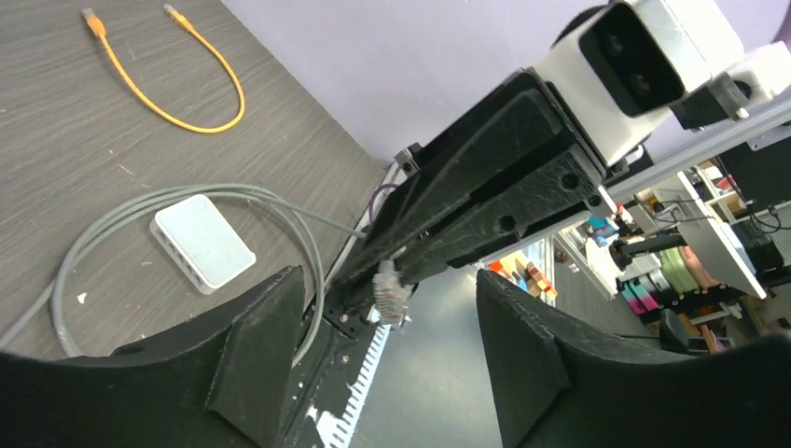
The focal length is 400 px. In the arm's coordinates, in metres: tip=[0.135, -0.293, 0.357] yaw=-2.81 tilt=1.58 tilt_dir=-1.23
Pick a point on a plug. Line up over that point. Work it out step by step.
Plug: pixel (392, 297)
Spot straight below the gripper: (129, 438)
Offset right in the picture ≈ 0.024 m
Offset up in the picture ≈ 0.012 m
Picture right, in the arm's axes = (cos(yaw), sin(yaw)) = (cos(-2.81), sin(-2.81)) = (-0.946, -0.326)
Picture up, in the arm's axes = (-sin(yaw), cos(yaw)) = (0.326, -0.946)
Move = offset right · picture right + offset up · picture up = 0.024 · (-0.946, -0.326) + 0.012 · (0.326, -0.946) = (-0.019, -0.019) m
New position = tip + move = (0.135, -0.293) + (-0.019, -0.019) = (0.116, -0.312) m
Length of the move = √((-0.019)² + (-0.019)²) = 0.027 m
Lined up before moving (within 0.02 m)? 0.027 ≥ 0.02, so no
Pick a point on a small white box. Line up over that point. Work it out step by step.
Small white box: pixel (202, 245)
Spot straight below the gripper: (129, 438)
Offset right in the picture ≈ -0.007 m, ignoring height (the point only appears right of the landing spot because of the viewpoint)
Offset up in the picture ≈ 0.189 m
Picture right, in the arm's axes = (cos(yaw), sin(yaw)) = (cos(-2.81), sin(-2.81)) = (-0.946, -0.326)
Picture up, in the arm's axes = (-sin(yaw), cos(yaw)) = (0.326, -0.946)
Move = offset right · picture right + offset up · picture up = -0.007 · (-0.946, -0.326) + 0.189 · (0.326, -0.946) = (0.068, -0.177) m
New position = tip + move = (0.135, -0.293) + (0.068, -0.177) = (0.203, -0.470) m
Length of the move = √(0.068² + (-0.177)²) = 0.190 m
Lined up before moving (within 0.02 m)? 0.190 ≥ 0.02, so no
